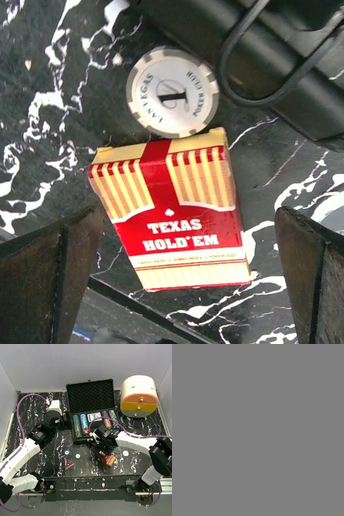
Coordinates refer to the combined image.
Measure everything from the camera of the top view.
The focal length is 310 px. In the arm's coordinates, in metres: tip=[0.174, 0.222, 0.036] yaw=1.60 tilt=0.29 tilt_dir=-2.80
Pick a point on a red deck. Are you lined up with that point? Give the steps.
Red deck: pixel (174, 208)
Going straight down, the gripper lands at: (186, 208)
Gap right in the image: about -0.006 m
Gap up in the image: about 0.000 m
Image right, in the arm's axes = (cos(yaw), sin(yaw)) = (cos(1.60), sin(1.60)) = (-0.029, 1.000)
Image up, in the arm's axes = (-sin(yaw), cos(yaw)) = (-1.000, -0.029)
Move = gap right * image right + gap up * image up = -0.006 * (-0.029, 1.000) + 0.000 * (-1.000, -0.029) = (0.000, -0.006) m
Goal = tip + move = (0.174, 0.222) + (0.000, -0.006) = (0.174, 0.216) m
Distance to move = sqrt(0.000^2 + (-0.006)^2) = 0.006 m
Lined up (within 0.02 m)? 0.006 < 0.02, so yes
